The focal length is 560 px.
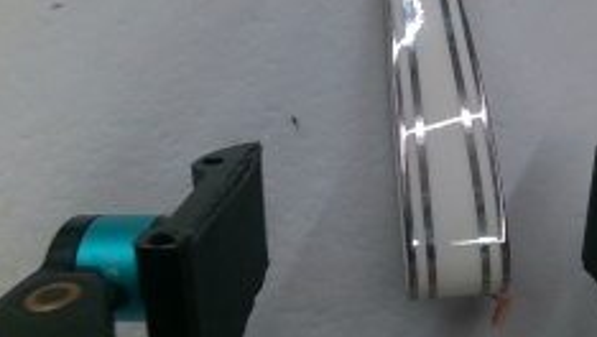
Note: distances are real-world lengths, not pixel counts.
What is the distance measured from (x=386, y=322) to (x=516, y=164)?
0.042m

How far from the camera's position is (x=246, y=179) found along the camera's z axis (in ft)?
0.285

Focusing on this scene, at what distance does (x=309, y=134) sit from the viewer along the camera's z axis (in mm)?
118

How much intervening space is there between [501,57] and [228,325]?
0.078m

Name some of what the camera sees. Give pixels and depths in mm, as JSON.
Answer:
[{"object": "shiny strap", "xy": [442, 157], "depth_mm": 98}]

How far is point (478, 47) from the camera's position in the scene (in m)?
0.115

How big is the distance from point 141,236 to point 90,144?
0.062 metres

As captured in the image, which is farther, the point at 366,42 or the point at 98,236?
the point at 366,42

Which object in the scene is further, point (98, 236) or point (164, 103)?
point (164, 103)

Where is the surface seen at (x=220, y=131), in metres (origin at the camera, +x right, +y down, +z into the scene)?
(-0.016, -0.008, 0.121)

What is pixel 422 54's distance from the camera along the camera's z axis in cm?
10.5

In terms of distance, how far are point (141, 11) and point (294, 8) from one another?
3.4 cm

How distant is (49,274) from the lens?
0.240ft

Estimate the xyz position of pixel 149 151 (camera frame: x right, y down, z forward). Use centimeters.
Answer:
(-3.1, -0.4, 12.3)

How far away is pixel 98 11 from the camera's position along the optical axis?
0.421 ft

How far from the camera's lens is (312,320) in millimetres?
114

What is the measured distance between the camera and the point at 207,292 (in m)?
0.072

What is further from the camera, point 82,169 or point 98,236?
point 82,169
